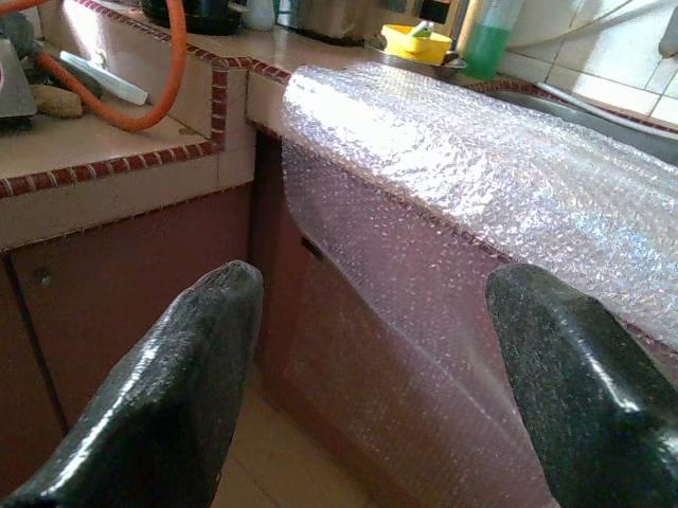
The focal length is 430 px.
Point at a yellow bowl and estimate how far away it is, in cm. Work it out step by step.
Position in the image: (429, 50)
Edge pixels: (386, 37), (446, 50)
Size in pixels = sqrt((446 - 386)^2 + (50 - 37)^2) = 61 px
True size ≈ 9.1 cm
Distance from the camera = focal length * true size / size in pixels = 430 * 9.1 / 61 = 64.1 cm
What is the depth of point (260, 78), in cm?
54.8
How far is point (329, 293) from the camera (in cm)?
65.5
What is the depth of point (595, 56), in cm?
78.7
